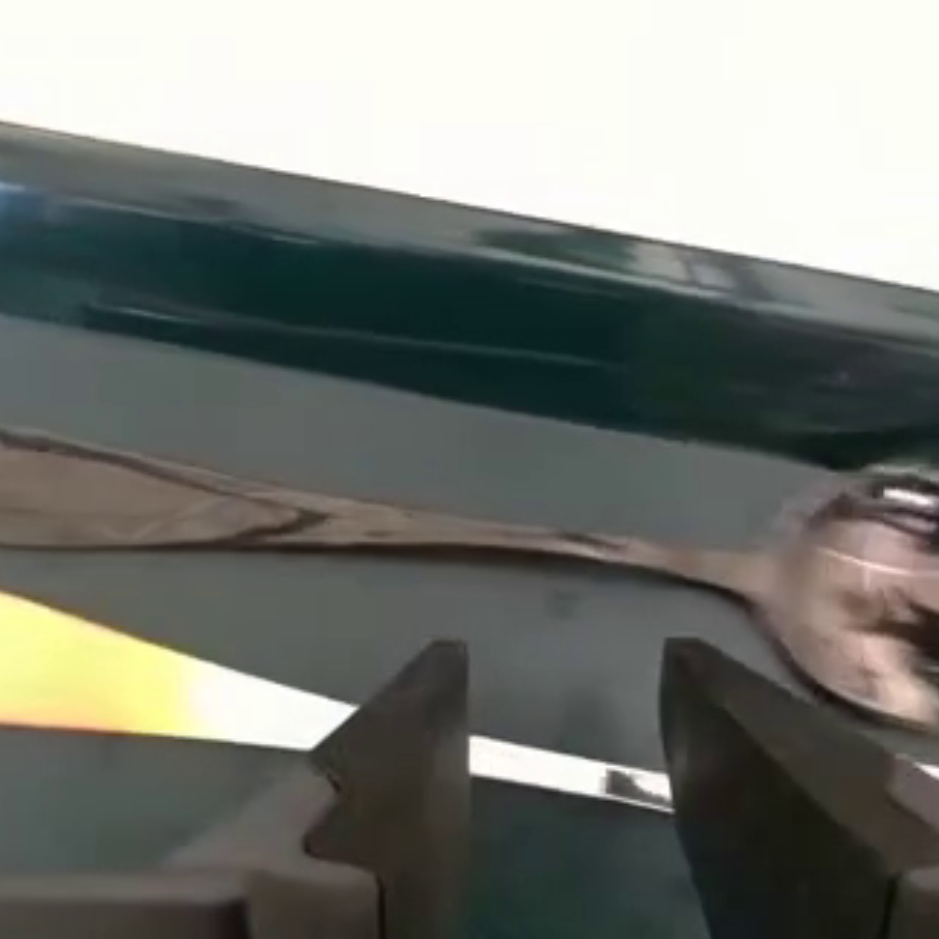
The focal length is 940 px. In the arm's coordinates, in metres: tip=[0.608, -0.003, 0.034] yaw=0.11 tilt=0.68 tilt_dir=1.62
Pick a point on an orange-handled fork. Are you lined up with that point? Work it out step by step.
Orange-handled fork: pixel (120, 676)
Where the gripper would land if lowered straight down: (542, 698)
Error right in the picture ≈ -0.057 m
Error up in the picture ≈ 0.002 m
Picture right, in the arm's axes = (cos(yaw), sin(yaw)) = (cos(0.11), sin(0.11)) = (0.994, 0.110)
Picture up, in the arm's axes = (-sin(yaw), cos(yaw)) = (-0.110, 0.994)
Move = error right × picture right + error up × picture up = -0.057 × (0.994, 0.110) + 0.002 × (-0.110, 0.994) = (-0.057, -0.004) m
New position = tip + move = (0.608, -0.003) + (-0.057, -0.004) = (0.551, -0.007) m
Distance to move = √((-0.057)² + (-0.004)²) = 0.057 m
Lined up (within 0.02 m)? 0.057 ≥ 0.02, so no
